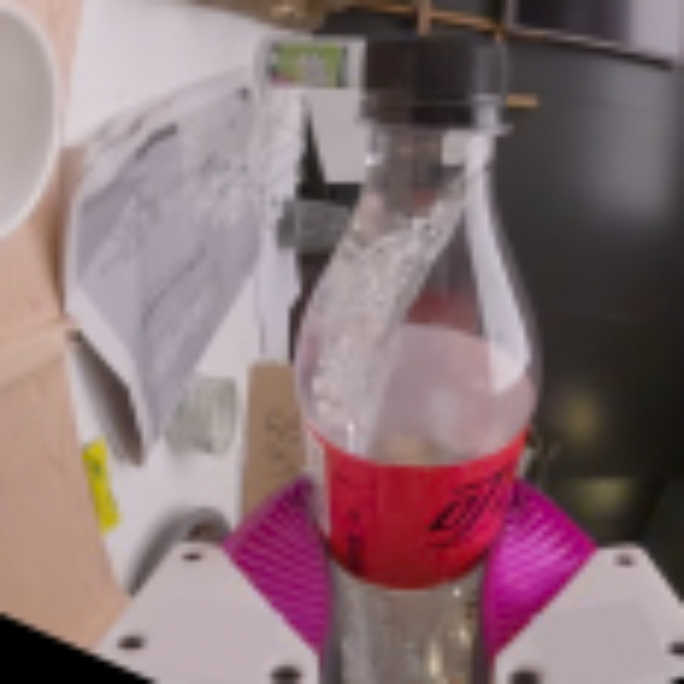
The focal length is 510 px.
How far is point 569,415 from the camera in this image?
2570mm

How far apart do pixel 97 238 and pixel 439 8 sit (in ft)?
7.121

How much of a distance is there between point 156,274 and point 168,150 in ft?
0.361

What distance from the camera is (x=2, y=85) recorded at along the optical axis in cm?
16.2

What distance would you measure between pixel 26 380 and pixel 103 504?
0.143 metres

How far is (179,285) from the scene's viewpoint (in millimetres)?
482

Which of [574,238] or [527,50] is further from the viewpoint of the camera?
[574,238]

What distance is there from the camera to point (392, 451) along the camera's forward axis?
10.1 cm

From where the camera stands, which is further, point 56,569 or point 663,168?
point 663,168

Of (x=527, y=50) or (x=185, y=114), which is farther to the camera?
(x=527, y=50)

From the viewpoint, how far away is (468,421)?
98 millimetres

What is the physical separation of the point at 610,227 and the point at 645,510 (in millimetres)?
2013

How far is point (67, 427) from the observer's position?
0.342 m

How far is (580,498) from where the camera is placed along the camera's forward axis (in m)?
2.927

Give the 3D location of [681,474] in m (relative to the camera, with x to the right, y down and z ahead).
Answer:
(2.027, 0.897, 2.599)

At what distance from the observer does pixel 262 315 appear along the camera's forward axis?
2.584 feet

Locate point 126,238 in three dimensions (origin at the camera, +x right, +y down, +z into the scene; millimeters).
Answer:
(-177, -77, 386)
